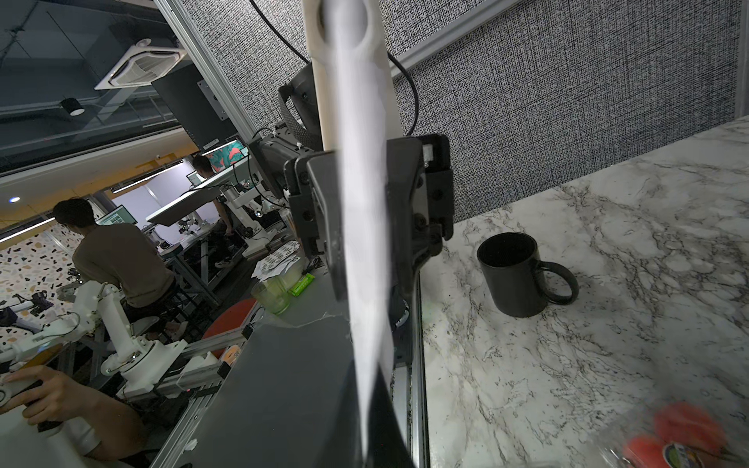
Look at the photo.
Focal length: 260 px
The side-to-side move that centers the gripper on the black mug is 21.3 cm right.
